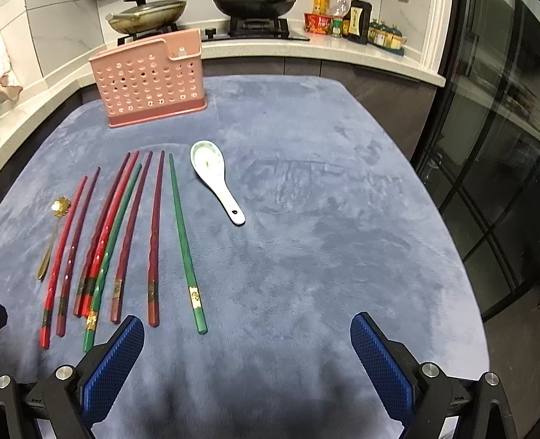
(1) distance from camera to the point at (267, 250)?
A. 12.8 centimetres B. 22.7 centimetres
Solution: B
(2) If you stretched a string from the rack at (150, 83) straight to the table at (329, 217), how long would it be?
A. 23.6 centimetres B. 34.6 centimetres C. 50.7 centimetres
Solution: B
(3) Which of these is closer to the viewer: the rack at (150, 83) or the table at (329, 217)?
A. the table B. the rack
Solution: A
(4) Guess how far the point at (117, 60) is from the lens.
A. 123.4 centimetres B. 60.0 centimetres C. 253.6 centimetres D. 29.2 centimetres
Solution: D
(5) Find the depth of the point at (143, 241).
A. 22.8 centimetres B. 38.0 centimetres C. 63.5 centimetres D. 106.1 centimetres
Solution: A
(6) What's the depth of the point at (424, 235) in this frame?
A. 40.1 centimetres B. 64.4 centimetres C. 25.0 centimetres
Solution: C
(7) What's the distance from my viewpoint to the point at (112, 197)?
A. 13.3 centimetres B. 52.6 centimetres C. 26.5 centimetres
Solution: C
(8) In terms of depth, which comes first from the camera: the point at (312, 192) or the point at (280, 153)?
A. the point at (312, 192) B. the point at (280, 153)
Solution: A
